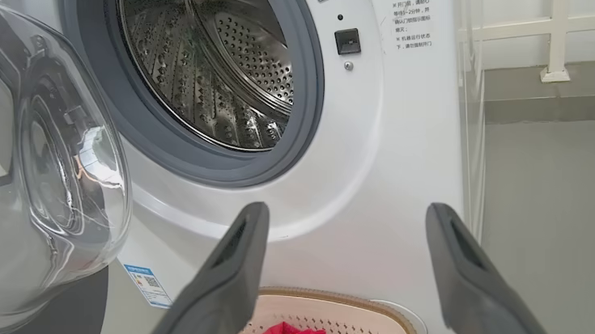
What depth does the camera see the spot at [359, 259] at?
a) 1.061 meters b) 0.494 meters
b
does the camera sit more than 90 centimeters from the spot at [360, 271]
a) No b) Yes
a
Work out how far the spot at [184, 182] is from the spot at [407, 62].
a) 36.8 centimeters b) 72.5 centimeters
a
